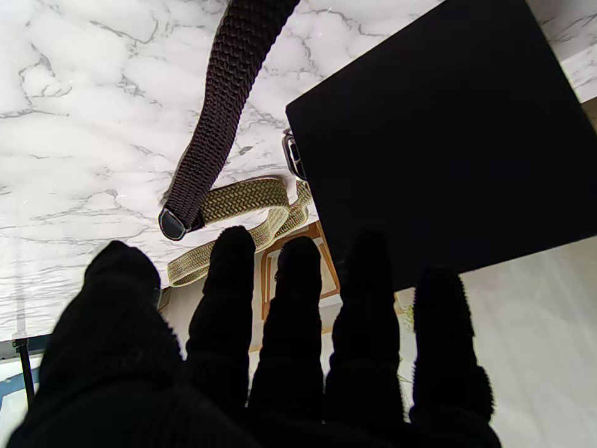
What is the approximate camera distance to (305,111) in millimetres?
235

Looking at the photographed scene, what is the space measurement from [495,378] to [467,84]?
46.9 centimetres

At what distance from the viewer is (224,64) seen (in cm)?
18.1

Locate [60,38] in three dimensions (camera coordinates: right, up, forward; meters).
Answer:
(-0.106, 0.082, 0.149)

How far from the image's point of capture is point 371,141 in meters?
0.212

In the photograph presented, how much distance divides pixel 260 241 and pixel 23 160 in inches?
12.06

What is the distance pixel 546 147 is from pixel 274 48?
0.484 feet

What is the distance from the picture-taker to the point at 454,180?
18.7 centimetres

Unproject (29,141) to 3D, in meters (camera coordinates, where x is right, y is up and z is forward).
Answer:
(-0.165, 0.050, 0.201)

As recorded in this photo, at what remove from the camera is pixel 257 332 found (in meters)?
0.669

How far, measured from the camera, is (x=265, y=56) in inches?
7.26

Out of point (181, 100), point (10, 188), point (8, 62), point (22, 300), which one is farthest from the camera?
point (22, 300)

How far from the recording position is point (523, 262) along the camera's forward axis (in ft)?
1.702

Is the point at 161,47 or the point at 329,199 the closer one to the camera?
the point at 161,47

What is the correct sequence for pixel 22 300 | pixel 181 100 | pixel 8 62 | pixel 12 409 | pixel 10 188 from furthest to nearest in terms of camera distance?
pixel 12 409, pixel 22 300, pixel 10 188, pixel 181 100, pixel 8 62

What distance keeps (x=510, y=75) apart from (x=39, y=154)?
0.280 m

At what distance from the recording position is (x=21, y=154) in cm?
21.0

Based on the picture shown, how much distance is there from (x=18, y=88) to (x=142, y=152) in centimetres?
8.6

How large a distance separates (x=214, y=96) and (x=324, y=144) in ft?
0.246

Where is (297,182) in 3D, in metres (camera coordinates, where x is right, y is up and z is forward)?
(-0.002, 0.045, 0.374)

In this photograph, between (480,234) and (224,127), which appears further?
(224,127)

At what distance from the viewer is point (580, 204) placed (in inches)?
6.32

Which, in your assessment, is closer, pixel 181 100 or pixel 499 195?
pixel 499 195
